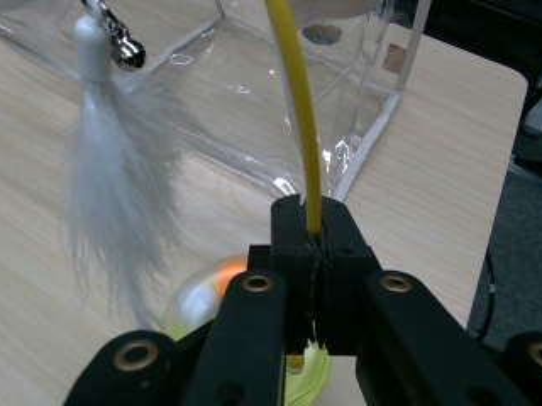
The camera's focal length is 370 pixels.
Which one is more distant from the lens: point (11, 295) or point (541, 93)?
Point (541, 93)
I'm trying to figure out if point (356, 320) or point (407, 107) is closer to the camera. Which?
Point (356, 320)
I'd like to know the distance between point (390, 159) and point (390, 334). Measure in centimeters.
31 centimetres
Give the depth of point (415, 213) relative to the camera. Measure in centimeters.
32 centimetres
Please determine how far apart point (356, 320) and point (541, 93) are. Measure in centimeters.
134 centimetres
